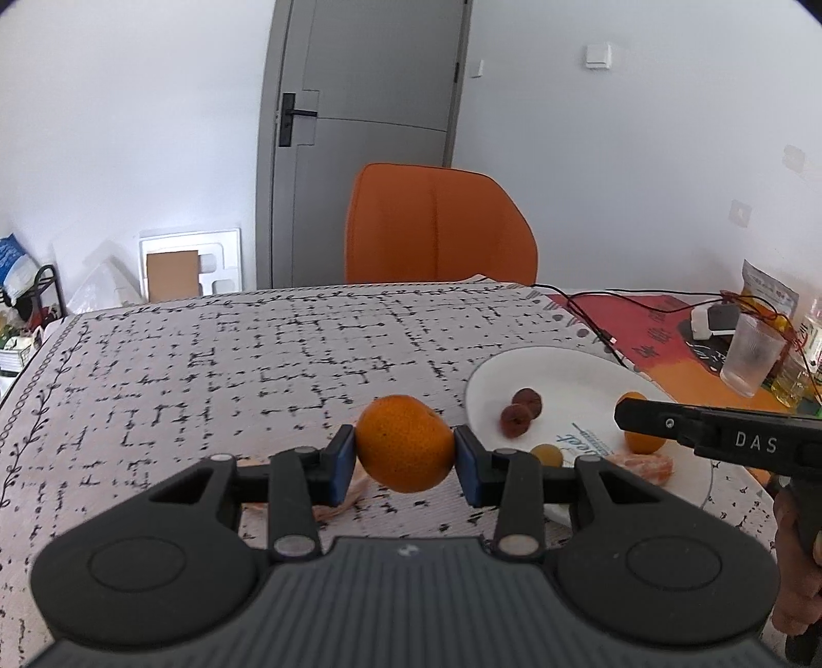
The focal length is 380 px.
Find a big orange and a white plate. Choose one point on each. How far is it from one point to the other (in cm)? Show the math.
Big orange: at (404, 441), depth ~ 12.6 cm
White plate: at (580, 388), depth ~ 31.9 cm
Offset in the image plane ~ 15.8 cm
Depth offset = 31.9 - 12.6 = 19.3 cm
Total distance = sqrt(offset in the image plane**2 + depth offset**2) = sqrt(15.8**2 + 19.3**2) = 24.9 cm
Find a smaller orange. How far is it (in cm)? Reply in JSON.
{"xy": [637, 444], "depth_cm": 25.5}
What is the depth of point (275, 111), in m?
1.26
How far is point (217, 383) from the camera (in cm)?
28.6
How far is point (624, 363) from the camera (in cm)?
38.4
